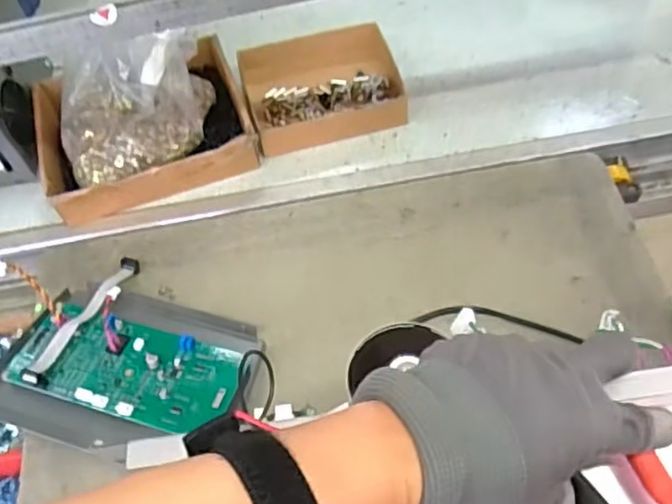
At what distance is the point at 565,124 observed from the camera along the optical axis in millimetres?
715

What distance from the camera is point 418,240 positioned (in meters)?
0.650

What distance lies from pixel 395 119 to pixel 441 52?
0.130m

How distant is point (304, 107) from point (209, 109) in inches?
4.24

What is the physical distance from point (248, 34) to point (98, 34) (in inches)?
15.49

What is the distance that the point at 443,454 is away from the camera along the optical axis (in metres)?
0.248

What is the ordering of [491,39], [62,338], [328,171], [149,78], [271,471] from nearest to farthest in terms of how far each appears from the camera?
[271,471] → [62,338] → [149,78] → [328,171] → [491,39]

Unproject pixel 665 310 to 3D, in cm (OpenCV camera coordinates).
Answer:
(30.1, 5.3, 59.3)

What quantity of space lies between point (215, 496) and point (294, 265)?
1.448 feet

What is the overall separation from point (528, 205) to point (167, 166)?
1.208 feet

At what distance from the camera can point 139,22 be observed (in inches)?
18.80

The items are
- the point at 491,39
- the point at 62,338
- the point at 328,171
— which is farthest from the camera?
the point at 491,39

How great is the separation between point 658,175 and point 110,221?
614mm

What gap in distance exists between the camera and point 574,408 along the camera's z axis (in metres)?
0.274

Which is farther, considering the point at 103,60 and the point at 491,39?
the point at 491,39

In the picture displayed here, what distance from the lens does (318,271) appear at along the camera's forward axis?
0.641 m

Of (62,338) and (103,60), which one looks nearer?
(62,338)

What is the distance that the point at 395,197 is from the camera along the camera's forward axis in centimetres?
67.9

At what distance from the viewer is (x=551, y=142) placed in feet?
2.303

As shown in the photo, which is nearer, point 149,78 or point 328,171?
point 149,78

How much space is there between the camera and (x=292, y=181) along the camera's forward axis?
70.3 centimetres

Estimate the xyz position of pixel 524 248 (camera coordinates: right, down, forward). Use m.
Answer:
(0.185, -0.004, 0.637)

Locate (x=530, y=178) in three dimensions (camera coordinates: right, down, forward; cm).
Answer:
(20.2, -7.6, 67.5)
